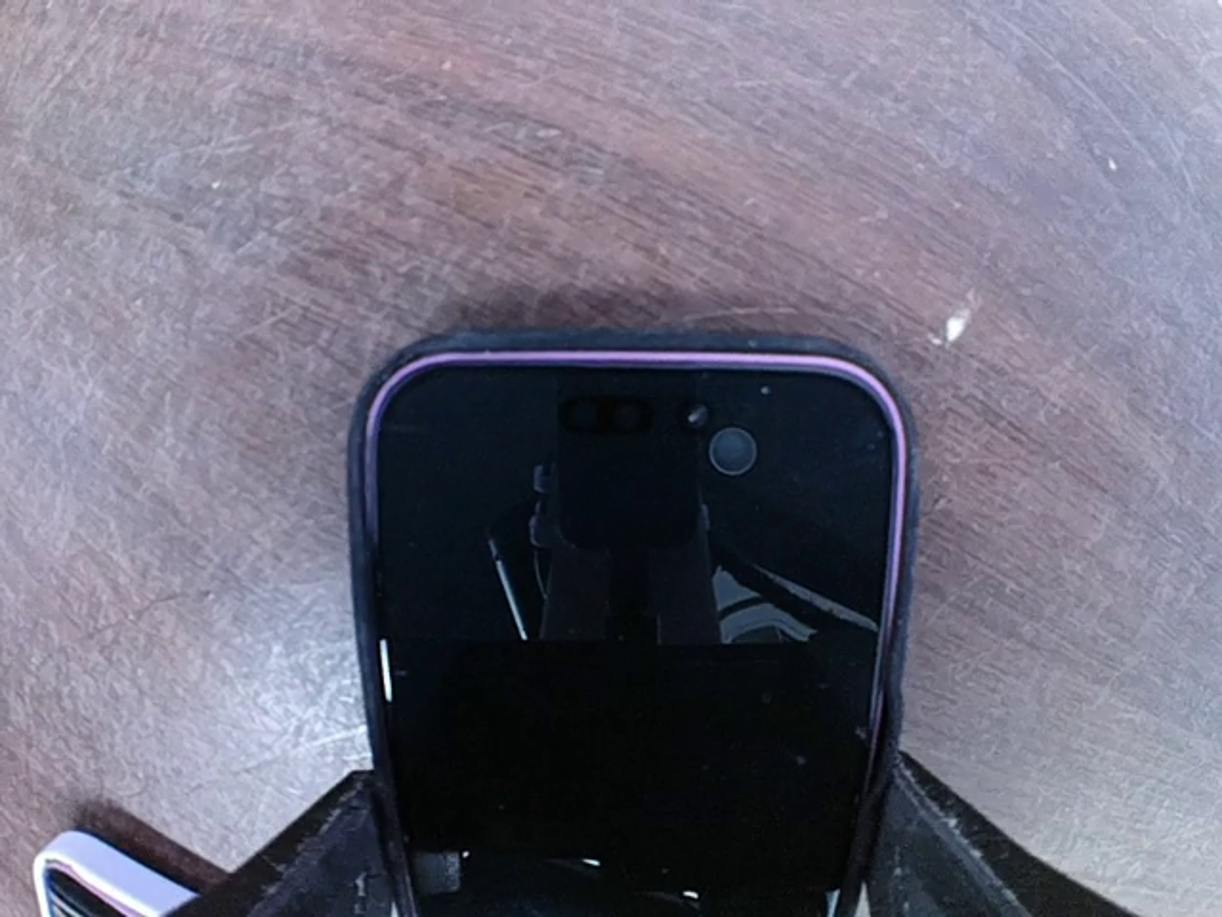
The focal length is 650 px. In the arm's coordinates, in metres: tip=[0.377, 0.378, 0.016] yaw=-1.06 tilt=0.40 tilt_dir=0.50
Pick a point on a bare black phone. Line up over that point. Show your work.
Bare black phone: at (631, 543)
Where the gripper would land: (631, 801)
Offset right in the image ≈ 0.000 m
Offset up in the image ≈ 0.043 m
Image right, in the arm's axes = (cos(yaw), sin(yaw)) = (cos(-1.06), sin(-1.06)) = (0.489, -0.872)
Image up, in the arm's axes = (-sin(yaw), cos(yaw)) = (0.872, 0.489)
Move = offset right × image right + offset up × image up = 0.000 × (0.489, -0.872) + 0.043 × (0.872, 0.489) = (0.037, 0.021) m
Goal = tip + move = (0.377, 0.378) + (0.037, 0.021) = (0.414, 0.399) m
Distance to move = √(0.037² + 0.021²) = 0.043 m
Already lined up (within 0.02 m)? 0.043 ≥ 0.02, so no
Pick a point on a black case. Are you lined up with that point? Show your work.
Black case: at (478, 342)
Where the gripper would land: (631, 801)
Offset right in the image ≈ -0.019 m
Offset up in the image ≈ 0.069 m
Image right, in the arm's axes = (cos(yaw), sin(yaw)) = (cos(-1.06), sin(-1.06)) = (0.489, -0.872)
Image up, in the arm's axes = (-sin(yaw), cos(yaw)) = (0.872, 0.489)
Move = offset right × image right + offset up × image up = -0.019 × (0.489, -0.872) + 0.069 × (0.872, 0.489) = (0.051, 0.050) m
Goal = tip + move = (0.377, 0.378) + (0.051, 0.050) = (0.428, 0.428) m
Distance to move = √(0.051² + 0.050²) = 0.071 m
Lined up (within 0.02 m)? 0.071 ≥ 0.02, so no
